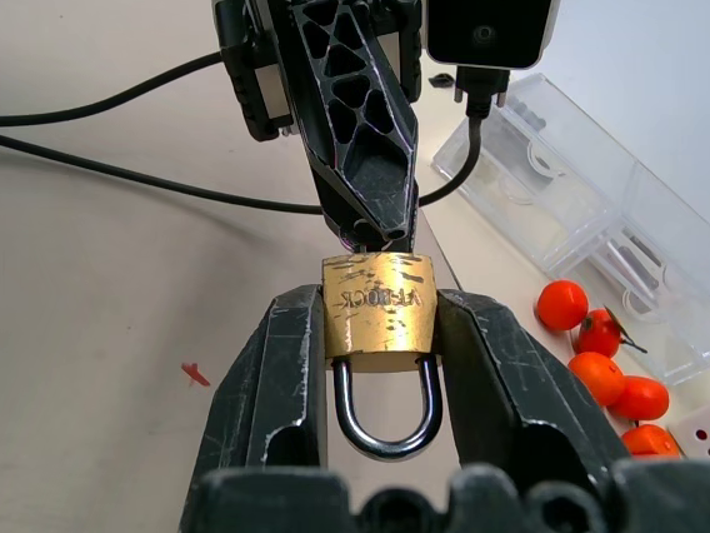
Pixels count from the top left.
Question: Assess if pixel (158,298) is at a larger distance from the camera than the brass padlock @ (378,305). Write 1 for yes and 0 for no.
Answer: 1

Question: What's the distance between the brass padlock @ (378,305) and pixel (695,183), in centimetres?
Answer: 63.8 cm

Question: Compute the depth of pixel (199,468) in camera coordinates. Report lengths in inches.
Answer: 2.5 in

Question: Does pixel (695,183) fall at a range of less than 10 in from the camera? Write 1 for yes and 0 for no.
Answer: 0

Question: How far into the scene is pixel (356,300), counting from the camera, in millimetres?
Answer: 100 mm

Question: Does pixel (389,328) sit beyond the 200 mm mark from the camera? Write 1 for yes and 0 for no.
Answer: 0

